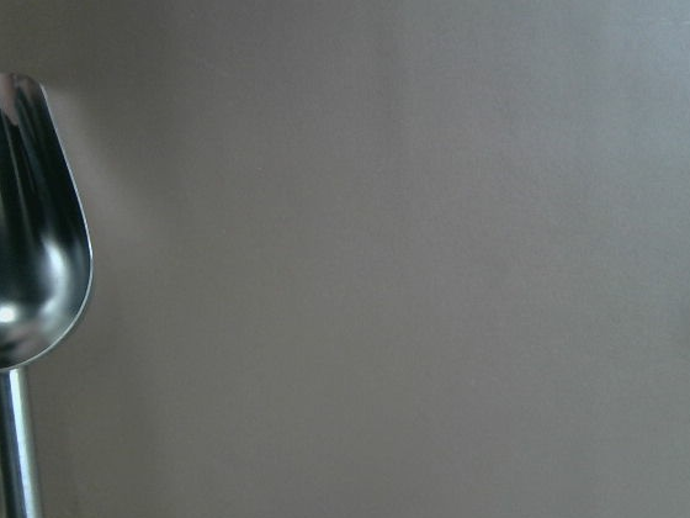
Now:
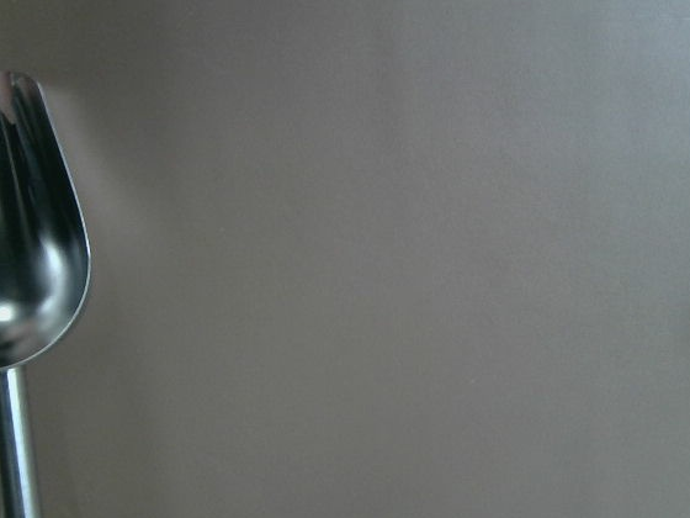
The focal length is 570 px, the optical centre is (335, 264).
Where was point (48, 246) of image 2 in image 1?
[51, 247]
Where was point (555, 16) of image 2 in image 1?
[555, 20]
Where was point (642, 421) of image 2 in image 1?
[641, 422]
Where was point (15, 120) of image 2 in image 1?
[18, 121]
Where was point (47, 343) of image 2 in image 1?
[49, 344]
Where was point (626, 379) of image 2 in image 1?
[625, 380]
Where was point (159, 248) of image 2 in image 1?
[161, 249]
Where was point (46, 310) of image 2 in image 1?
[48, 311]
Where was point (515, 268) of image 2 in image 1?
[515, 270]
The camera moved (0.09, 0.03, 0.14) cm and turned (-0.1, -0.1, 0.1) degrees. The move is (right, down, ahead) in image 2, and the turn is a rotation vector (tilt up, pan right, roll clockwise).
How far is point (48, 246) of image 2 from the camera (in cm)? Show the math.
In image 1: (51, 247)
Lens distortion: small
Without the rotation = (51, 247) rotated by (0.1, 0.1, -0.1) degrees = (52, 247)
Parallax in x = 52 - 48 = 4 px, too small to triangulate
Depth by eye ≈ 27.7 cm
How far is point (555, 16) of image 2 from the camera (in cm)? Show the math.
In image 1: (555, 20)
Lens distortion: small
Without the rotation = (555, 20) rotated by (0.1, 0.1, -0.1) degrees = (556, 18)
Parallax in y = 18 - 16 = 2 px, too small to triangulate
Depth by eye ≈ 31.5 cm
